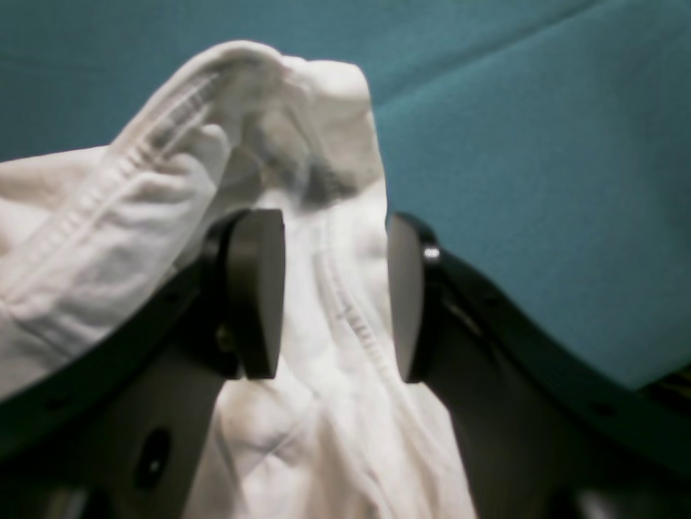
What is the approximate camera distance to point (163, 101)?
127 mm

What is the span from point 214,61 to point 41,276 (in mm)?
88

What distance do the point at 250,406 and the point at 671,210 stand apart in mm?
204

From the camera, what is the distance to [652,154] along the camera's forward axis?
18.7 cm

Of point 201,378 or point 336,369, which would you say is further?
point 336,369

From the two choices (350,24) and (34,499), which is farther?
(350,24)

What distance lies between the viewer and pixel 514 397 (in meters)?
0.064

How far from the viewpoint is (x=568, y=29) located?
0.645 ft

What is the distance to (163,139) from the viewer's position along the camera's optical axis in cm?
13.0

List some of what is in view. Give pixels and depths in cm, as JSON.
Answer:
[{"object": "T-shirt", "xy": [88, 217], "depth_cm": 12.2}]

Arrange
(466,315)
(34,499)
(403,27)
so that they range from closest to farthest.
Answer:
1. (34,499)
2. (466,315)
3. (403,27)

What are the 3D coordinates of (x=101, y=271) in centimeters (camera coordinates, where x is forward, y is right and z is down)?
(12.3, -7.8, 0.4)

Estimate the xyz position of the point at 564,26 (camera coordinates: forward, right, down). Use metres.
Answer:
(0.197, 0.108, -0.115)

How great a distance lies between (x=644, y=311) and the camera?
176 mm

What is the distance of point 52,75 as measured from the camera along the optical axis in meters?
0.211

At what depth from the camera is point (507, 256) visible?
18.1cm

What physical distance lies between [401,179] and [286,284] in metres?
0.074

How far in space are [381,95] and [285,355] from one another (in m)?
0.133
